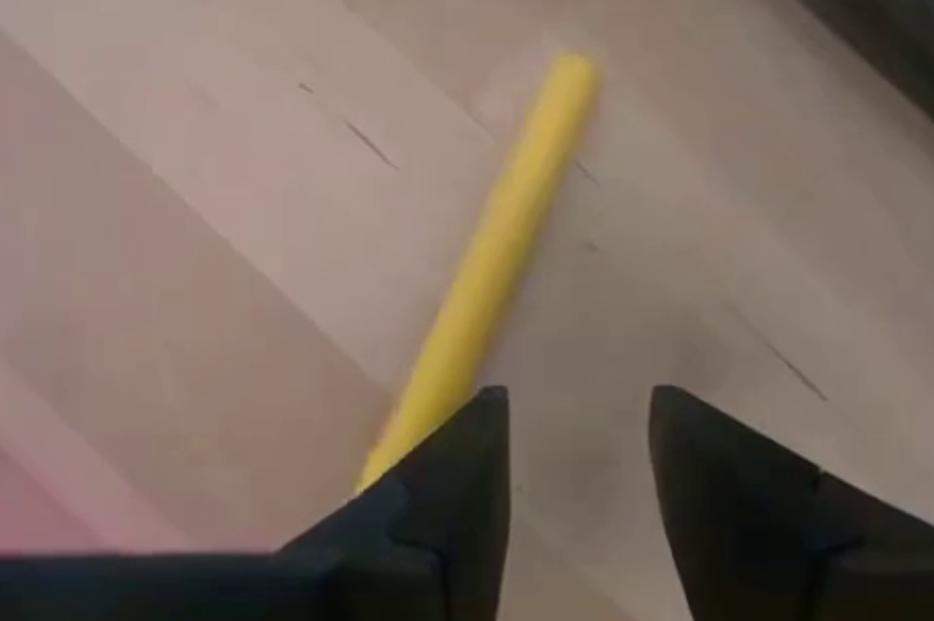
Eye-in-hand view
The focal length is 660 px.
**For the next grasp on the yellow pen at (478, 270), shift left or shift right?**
Left for the yellow pen at (478, 270).

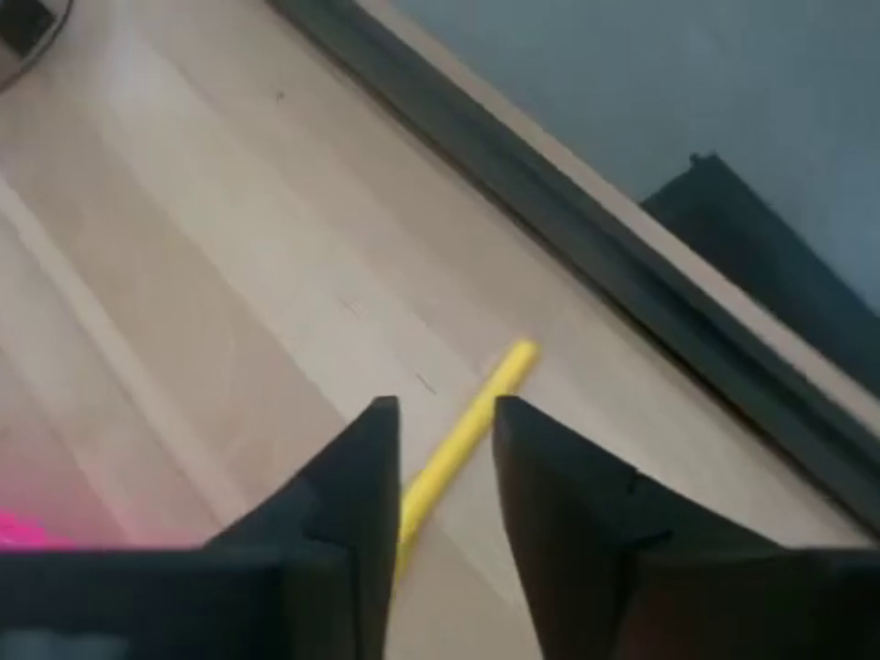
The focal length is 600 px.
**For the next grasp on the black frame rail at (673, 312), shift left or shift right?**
Right for the black frame rail at (673, 312).

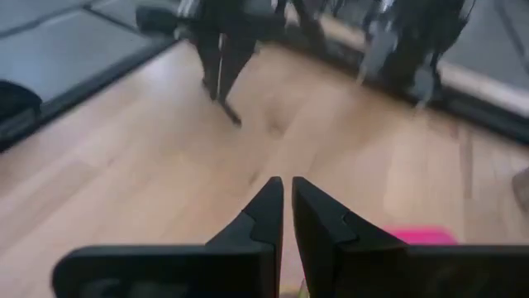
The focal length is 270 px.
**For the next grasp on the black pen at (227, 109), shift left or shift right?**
Left for the black pen at (227, 109).

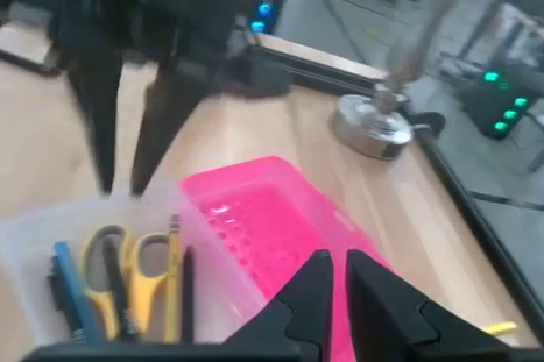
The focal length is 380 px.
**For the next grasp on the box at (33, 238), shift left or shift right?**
Left for the box at (33, 238).

